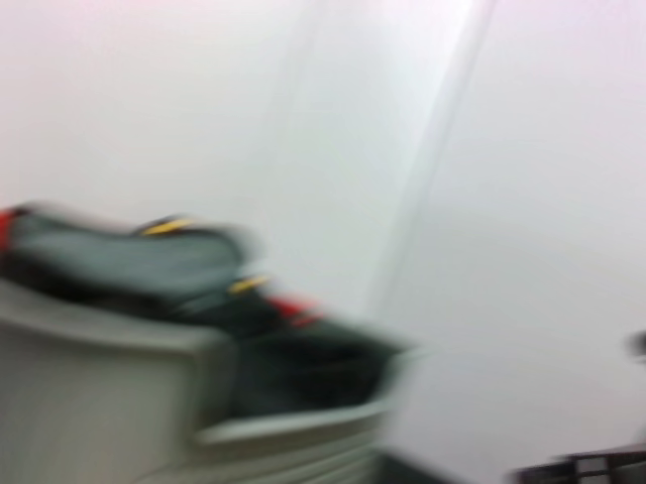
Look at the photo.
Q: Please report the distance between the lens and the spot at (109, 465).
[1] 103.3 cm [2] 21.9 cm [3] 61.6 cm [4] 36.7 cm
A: [2] 21.9 cm
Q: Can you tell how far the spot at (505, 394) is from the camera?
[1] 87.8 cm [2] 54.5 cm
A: [1] 87.8 cm
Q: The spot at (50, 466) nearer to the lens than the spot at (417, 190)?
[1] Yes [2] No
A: [1] Yes
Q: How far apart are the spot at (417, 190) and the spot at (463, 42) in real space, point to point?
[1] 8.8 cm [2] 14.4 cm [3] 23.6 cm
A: [3] 23.6 cm
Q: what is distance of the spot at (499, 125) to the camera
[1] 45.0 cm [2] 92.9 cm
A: [2] 92.9 cm
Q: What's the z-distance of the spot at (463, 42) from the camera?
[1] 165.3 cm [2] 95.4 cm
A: [2] 95.4 cm
